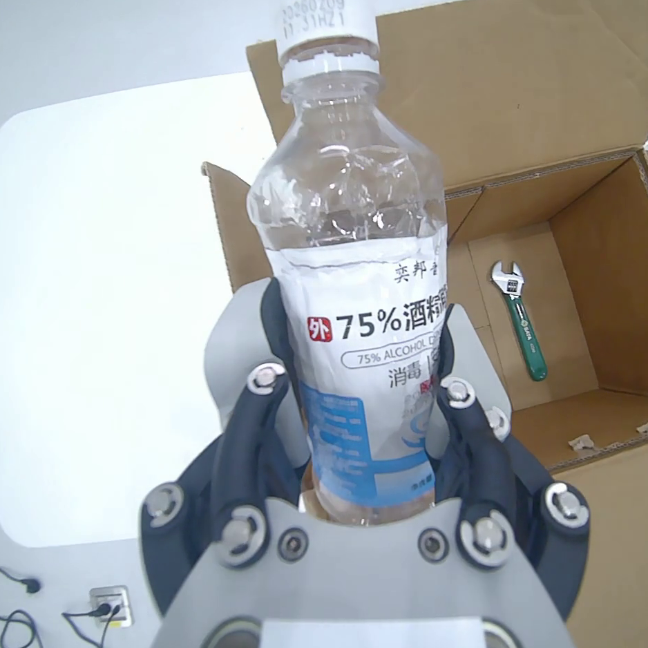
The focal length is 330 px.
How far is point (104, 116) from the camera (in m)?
0.438
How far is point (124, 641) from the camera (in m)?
0.844
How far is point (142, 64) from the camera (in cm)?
111.0
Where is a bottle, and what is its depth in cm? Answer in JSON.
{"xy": [344, 219], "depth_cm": 8.9}
